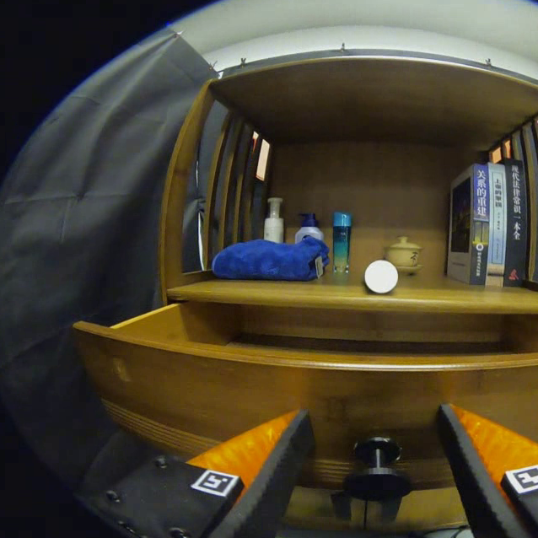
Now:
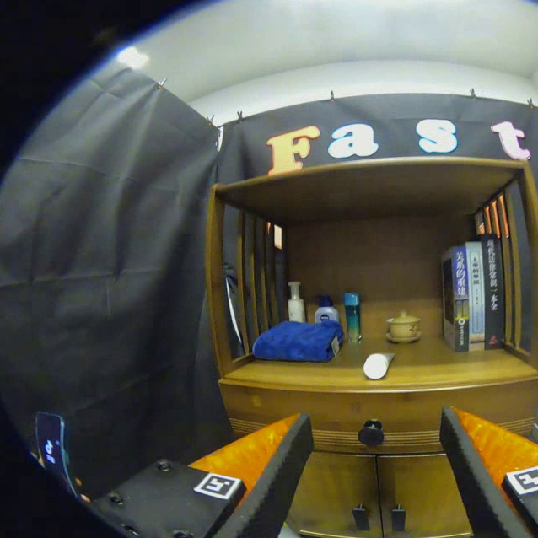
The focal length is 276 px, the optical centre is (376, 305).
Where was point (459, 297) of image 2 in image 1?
[479, 218]
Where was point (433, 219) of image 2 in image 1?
[442, 149]
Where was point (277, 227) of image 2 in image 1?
[264, 142]
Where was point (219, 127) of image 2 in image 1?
[219, 72]
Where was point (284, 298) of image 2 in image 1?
[260, 219]
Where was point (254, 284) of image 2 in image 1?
[228, 188]
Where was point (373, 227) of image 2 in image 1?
[374, 149]
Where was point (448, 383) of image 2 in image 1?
[480, 306]
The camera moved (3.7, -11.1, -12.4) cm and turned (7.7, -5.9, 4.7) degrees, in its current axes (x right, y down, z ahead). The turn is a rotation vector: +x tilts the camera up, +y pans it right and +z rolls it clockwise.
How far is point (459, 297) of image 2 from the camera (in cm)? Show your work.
In image 1: (479, 218)
Lens distortion: too large to triangulate
Depth ≈ 56.6 cm
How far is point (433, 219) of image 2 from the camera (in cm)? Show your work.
In image 1: (442, 149)
Lens distortion: too large to triangulate
Depth ≈ 75.9 cm
